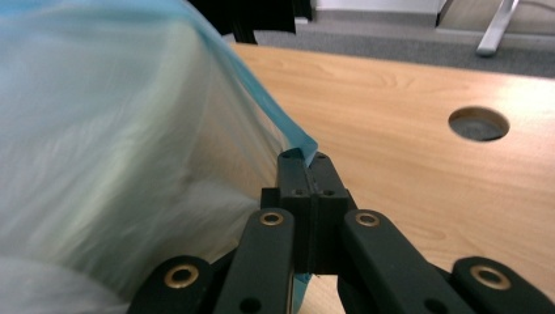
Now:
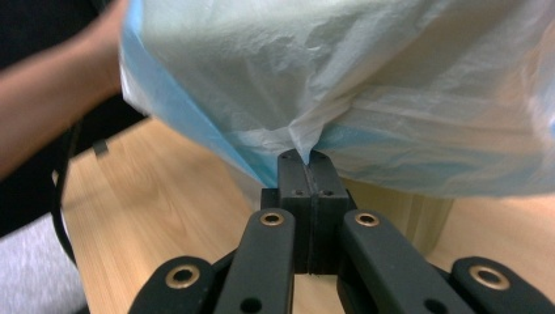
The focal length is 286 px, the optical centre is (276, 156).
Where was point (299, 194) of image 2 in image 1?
on the gripper
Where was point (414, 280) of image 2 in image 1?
on the gripper
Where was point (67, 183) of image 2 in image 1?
out of view
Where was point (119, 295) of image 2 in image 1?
out of view
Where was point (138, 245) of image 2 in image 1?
out of view
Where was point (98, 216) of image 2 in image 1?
out of view
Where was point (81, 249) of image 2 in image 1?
out of view
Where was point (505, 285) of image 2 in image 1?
on the gripper
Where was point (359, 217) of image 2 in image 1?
on the gripper
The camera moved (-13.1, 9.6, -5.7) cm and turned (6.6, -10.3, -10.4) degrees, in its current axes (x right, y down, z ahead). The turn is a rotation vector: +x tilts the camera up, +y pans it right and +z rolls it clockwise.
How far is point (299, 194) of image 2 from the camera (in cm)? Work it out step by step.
Match in image 1: it moves with the camera, so can't triangulate
Estimated depth ≈ 8.2 cm
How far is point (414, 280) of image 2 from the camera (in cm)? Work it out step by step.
Match in image 1: it moves with the camera, so can't triangulate
Estimated depth ≈ 5.1 cm
